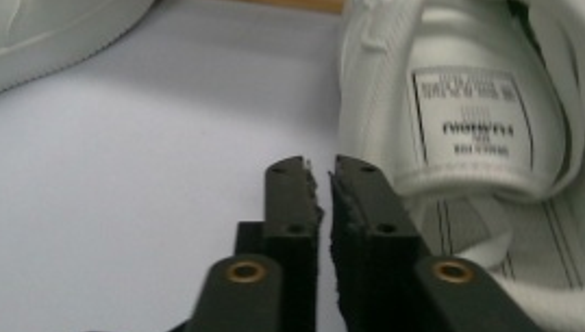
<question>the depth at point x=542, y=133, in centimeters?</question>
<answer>About 11.6 centimeters</answer>
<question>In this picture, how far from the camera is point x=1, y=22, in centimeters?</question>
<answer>About 28.9 centimeters</answer>
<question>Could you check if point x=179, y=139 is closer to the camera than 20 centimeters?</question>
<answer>No</answer>
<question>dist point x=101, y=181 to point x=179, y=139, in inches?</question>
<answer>About 1.9 inches</answer>
